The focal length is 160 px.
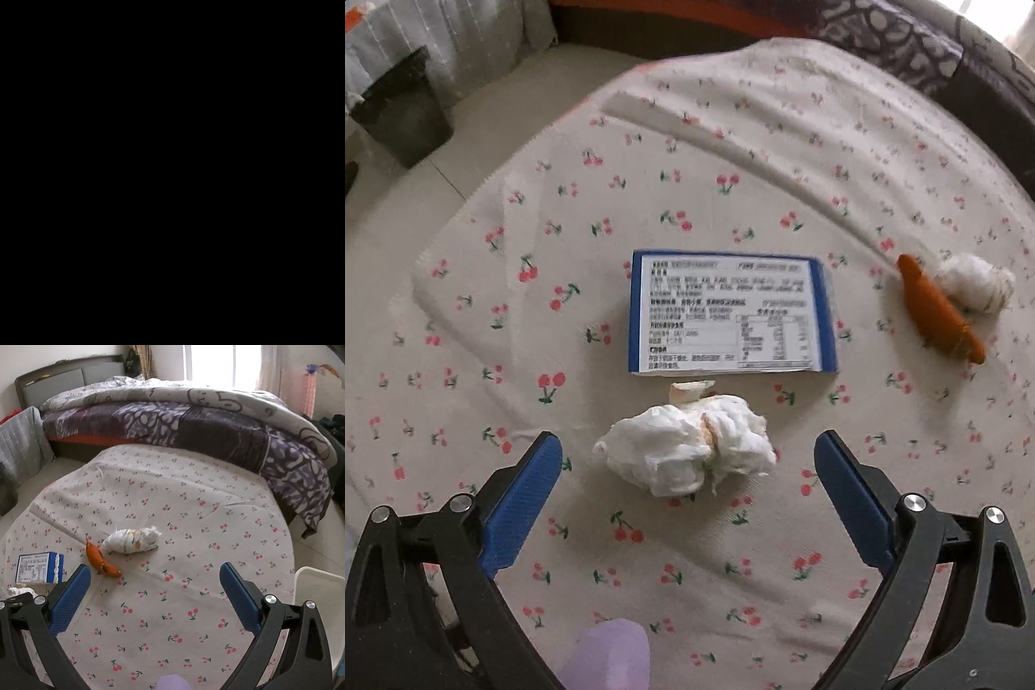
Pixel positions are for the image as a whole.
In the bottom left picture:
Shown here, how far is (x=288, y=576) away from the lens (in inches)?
8.20

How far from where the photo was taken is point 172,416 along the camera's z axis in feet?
1.465

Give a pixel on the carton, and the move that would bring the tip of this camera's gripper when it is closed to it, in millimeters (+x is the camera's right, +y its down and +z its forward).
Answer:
[37, 567], offset (-211, 45, 67)

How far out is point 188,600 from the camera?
0.657 feet

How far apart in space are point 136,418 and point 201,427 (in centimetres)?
24.7

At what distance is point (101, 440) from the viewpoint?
627 mm

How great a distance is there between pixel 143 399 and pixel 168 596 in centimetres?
74.3

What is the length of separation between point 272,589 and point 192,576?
131 mm

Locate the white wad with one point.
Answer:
(131,541)

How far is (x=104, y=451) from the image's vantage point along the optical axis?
46.9 centimetres

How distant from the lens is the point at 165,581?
21.7 centimetres

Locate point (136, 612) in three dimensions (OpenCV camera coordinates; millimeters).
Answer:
(-46, 127, 187)

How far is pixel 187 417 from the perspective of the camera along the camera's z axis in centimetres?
43.2

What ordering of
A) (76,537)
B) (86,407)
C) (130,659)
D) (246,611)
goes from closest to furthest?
(246,611) → (130,659) → (76,537) → (86,407)

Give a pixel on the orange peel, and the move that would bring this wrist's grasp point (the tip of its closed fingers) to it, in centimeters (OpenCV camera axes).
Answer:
(100, 556), offset (-9.3, 2.0, 9.4)

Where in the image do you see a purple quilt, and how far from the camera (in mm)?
(198, 422), 419 mm

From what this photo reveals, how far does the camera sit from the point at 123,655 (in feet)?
0.480

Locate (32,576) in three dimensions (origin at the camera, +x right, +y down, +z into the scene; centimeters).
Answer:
(-22.8, 9.9, 18.4)

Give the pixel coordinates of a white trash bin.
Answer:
(333,610)

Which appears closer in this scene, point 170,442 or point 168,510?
point 168,510

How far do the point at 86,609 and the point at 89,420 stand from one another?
75.6 cm

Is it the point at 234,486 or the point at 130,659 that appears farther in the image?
the point at 234,486
